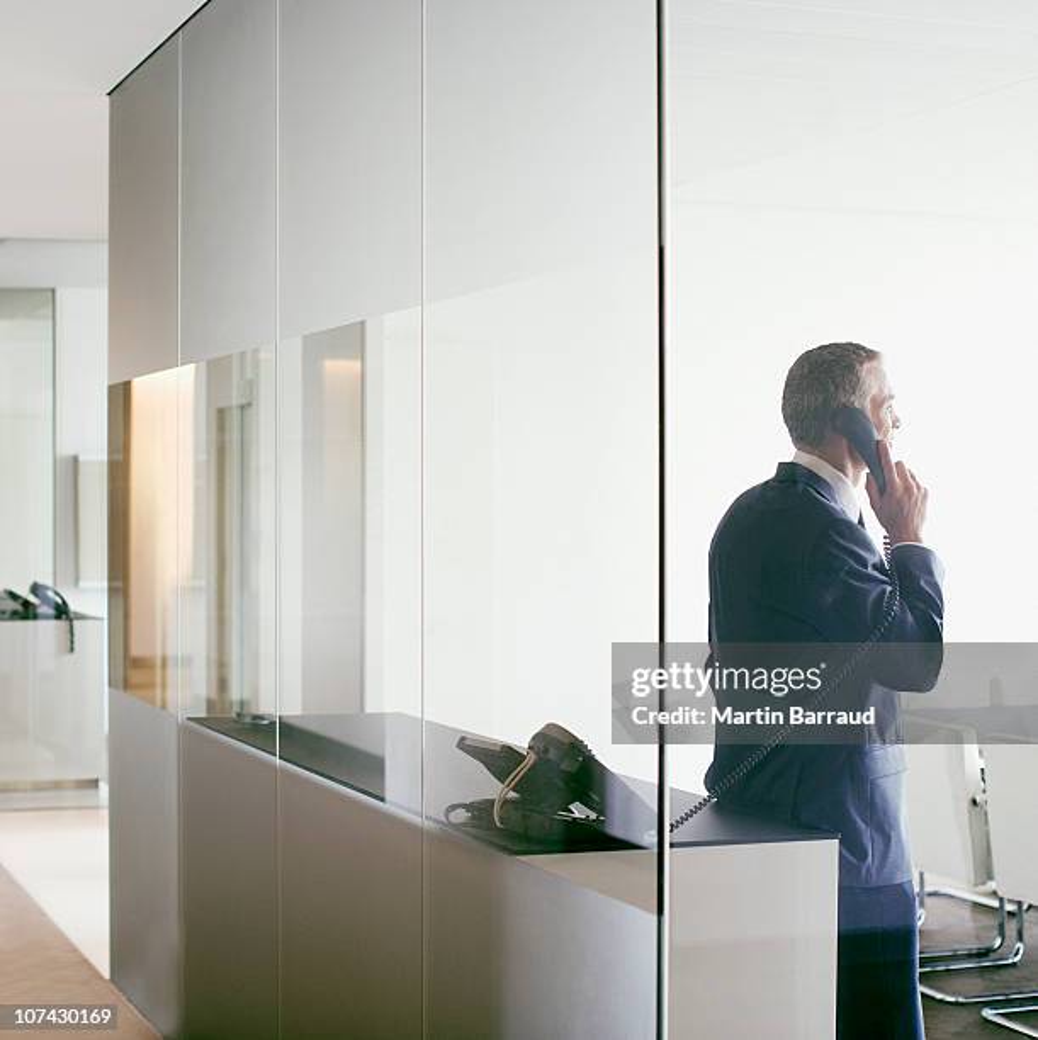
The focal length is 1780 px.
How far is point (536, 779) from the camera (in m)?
2.721
